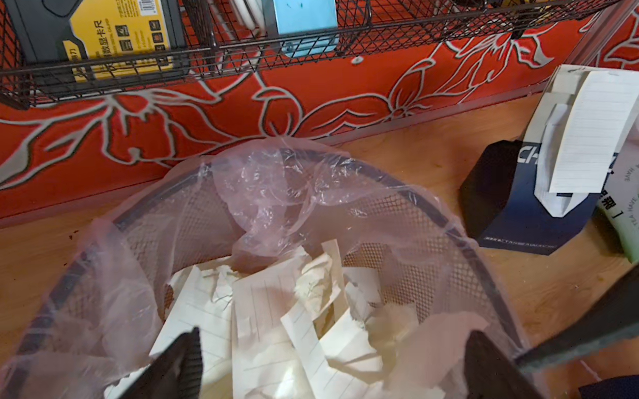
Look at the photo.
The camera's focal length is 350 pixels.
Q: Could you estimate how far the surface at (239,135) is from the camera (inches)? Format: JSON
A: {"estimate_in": 20.9}
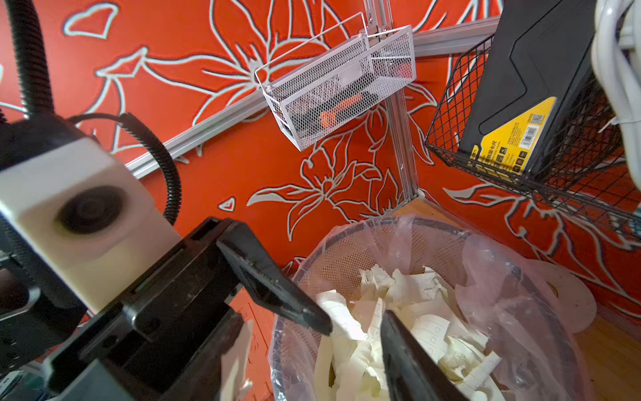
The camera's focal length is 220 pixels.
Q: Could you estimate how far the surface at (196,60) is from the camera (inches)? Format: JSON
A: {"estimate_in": 16.4}
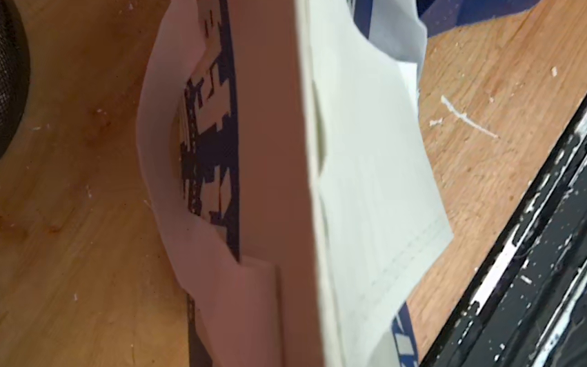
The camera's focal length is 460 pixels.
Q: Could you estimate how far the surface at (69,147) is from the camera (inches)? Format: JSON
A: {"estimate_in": 12.8}
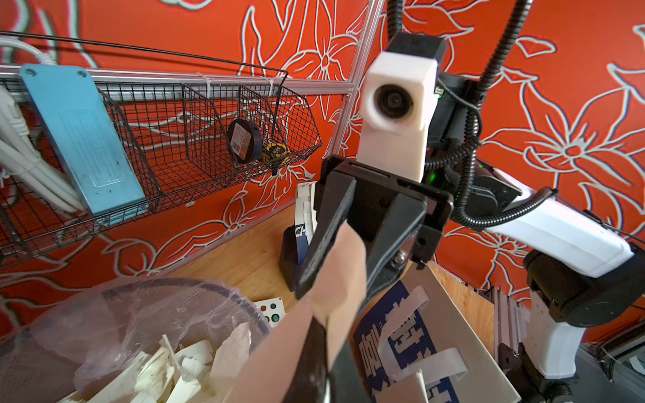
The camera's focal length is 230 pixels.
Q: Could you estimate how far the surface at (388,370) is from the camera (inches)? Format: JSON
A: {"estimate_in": 14.9}
